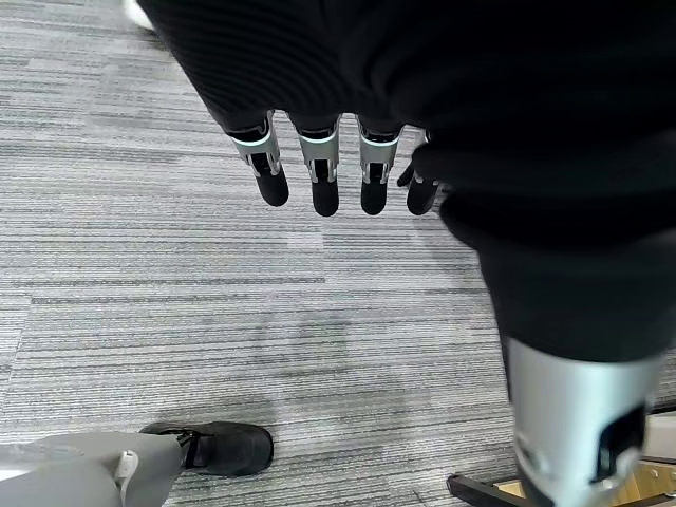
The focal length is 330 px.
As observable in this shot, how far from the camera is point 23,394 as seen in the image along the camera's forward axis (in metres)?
0.473

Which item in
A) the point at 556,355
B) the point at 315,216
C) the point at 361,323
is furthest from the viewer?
the point at 315,216

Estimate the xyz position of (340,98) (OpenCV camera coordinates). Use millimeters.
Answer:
(-1, -45, 86)

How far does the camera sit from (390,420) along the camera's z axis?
1.801 ft

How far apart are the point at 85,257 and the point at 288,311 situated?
13.79 inches

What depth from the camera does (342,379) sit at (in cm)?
56.0

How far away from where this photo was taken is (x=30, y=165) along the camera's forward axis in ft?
1.964

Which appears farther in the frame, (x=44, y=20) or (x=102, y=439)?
(x=44, y=20)

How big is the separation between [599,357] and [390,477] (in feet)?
1.808

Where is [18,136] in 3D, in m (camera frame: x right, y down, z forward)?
(-0.613, -0.256, 0.615)

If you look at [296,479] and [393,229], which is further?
[393,229]

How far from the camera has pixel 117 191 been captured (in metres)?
0.609

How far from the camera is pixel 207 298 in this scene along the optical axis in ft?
1.861

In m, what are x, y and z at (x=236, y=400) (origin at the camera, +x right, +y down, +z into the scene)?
(-0.171, 0.201, 0.520)

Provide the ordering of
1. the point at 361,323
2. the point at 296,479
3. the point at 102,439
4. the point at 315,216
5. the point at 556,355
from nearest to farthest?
the point at 556,355
the point at 102,439
the point at 296,479
the point at 361,323
the point at 315,216

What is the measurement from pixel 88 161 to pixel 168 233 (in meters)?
0.218

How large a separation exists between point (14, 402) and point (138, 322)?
188 mm

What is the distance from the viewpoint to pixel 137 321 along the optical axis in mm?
535

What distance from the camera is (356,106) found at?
3.52 inches

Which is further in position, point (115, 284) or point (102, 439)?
point (115, 284)

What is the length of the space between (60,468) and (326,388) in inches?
15.69

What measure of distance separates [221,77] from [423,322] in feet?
1.928

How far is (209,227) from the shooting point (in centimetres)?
61.4
